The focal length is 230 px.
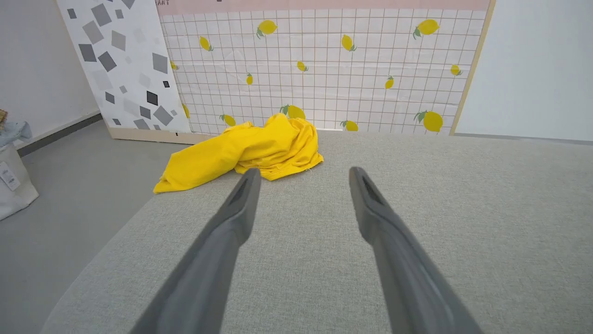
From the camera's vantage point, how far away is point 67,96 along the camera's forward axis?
134.3 centimetres

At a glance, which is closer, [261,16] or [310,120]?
[261,16]

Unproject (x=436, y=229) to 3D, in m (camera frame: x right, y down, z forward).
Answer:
(0.161, 0.082, 0.255)

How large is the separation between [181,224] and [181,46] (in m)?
0.93

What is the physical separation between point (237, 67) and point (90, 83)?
32.06 inches

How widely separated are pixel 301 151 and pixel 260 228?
0.15 metres

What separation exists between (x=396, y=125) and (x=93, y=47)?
1433 mm

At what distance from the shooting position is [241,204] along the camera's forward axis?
84mm

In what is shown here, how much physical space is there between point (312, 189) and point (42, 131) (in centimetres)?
177.9

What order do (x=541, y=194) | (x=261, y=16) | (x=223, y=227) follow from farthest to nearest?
(x=261, y=16) → (x=541, y=194) → (x=223, y=227)

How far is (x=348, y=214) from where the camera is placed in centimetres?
28.2

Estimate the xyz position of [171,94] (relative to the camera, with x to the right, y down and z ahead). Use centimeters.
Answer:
(-59.7, -30.8, 107.7)

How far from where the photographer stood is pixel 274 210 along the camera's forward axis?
0.30 m

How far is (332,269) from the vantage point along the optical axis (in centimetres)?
22.6

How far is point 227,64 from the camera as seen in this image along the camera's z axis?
95.9cm

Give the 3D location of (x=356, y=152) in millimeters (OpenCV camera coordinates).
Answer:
(110, -11, 408)

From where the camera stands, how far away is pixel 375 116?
96.6cm

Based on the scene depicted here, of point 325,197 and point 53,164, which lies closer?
point 325,197

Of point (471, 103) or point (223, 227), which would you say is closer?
point (223, 227)

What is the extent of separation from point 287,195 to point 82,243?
2.718 ft

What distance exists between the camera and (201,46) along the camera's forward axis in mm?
935

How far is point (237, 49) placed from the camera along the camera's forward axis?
36.18 inches

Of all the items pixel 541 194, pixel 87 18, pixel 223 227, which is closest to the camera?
pixel 223 227
